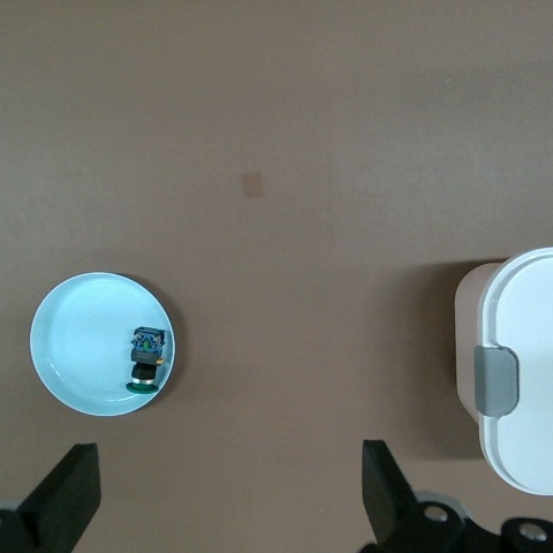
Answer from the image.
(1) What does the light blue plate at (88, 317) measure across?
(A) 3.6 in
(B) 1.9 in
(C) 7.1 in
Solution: (C) 7.1 in
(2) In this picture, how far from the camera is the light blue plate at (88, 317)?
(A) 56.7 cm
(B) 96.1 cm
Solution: (A) 56.7 cm
